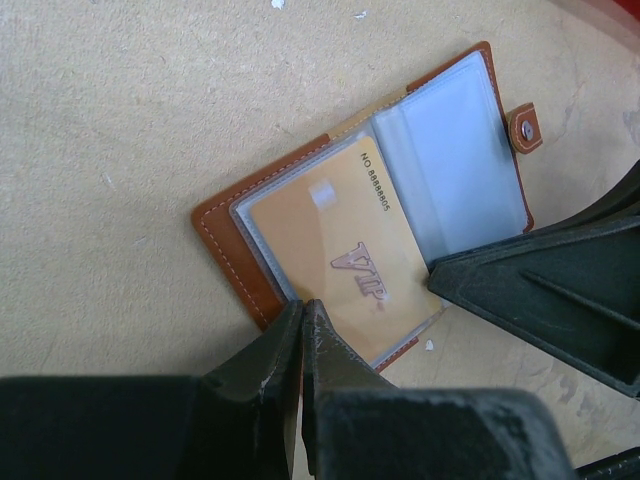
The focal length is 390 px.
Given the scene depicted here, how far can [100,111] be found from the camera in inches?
4.62

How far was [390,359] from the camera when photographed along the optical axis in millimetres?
173

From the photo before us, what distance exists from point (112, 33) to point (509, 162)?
0.17 metres

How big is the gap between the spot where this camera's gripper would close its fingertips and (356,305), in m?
0.02

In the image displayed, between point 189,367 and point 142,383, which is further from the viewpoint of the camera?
point 189,367

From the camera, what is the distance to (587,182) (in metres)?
0.25

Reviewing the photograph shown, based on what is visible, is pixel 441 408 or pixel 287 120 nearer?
pixel 441 408

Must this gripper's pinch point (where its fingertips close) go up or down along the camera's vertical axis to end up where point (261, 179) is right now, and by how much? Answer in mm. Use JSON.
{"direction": "up", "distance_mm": 48}

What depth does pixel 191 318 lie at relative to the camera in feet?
0.45

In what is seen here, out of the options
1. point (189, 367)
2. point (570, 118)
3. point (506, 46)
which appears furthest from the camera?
point (570, 118)

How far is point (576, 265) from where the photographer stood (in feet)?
0.49

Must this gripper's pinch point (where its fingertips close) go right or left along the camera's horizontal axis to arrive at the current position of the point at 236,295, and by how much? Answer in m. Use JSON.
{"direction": "left", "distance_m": 0.024}

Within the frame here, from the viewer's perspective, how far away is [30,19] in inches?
4.23

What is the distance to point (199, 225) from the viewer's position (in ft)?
0.43

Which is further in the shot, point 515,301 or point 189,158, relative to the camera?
point 515,301

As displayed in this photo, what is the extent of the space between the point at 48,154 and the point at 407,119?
0.417 ft

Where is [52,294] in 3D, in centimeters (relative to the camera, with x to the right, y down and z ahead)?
(-8.2, 1.5, 11.6)

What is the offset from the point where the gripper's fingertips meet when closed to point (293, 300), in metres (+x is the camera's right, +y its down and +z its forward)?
(-0.003, -0.004, -0.006)

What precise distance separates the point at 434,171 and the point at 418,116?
0.02 m

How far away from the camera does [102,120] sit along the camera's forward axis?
118 millimetres

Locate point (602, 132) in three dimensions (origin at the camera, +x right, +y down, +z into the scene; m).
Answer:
(0.183, -0.073, 0.253)

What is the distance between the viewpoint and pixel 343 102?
0.16m

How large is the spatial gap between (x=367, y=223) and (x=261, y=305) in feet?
0.17

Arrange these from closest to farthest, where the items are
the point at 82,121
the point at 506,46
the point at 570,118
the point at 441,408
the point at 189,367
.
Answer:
1. the point at 441,408
2. the point at 82,121
3. the point at 189,367
4. the point at 506,46
5. the point at 570,118

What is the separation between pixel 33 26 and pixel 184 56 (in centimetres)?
4.0

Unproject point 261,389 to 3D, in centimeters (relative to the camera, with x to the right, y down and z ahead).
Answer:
(-1.1, 2.6, 6.8)

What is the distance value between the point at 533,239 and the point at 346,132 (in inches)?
3.35
